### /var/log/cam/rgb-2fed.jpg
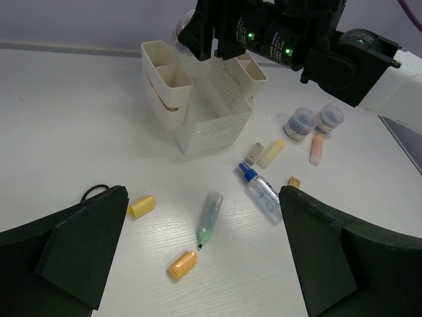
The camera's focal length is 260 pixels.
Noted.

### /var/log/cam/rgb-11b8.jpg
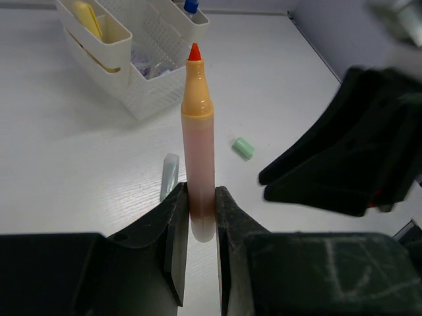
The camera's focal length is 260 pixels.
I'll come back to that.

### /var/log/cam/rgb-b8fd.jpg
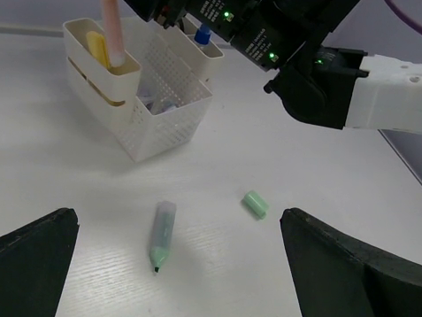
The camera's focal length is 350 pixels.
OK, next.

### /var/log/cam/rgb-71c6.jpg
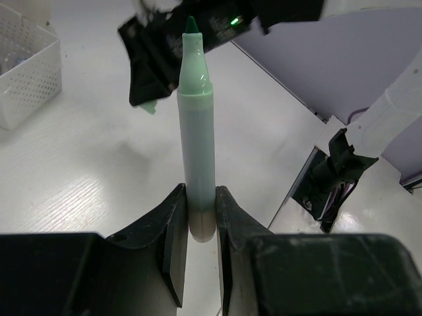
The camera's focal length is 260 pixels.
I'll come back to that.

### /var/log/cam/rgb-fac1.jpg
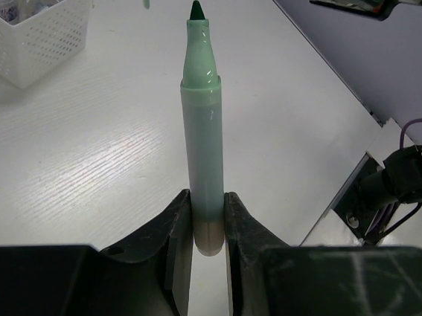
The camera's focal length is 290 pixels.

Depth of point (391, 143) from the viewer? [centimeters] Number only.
68.2
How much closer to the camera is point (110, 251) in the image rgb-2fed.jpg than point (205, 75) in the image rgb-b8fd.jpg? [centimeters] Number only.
40.8
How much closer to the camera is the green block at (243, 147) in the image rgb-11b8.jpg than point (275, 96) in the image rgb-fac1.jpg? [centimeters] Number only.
8.7
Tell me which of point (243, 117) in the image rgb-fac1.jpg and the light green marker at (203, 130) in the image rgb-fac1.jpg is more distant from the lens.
point (243, 117) in the image rgb-fac1.jpg
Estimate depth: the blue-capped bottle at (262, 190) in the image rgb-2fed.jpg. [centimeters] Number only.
48.2
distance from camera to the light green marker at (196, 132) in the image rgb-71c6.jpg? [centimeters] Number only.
10.3
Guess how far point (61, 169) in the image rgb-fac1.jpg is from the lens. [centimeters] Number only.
34.7
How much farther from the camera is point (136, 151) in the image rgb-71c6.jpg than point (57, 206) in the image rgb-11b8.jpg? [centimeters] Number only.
10.2
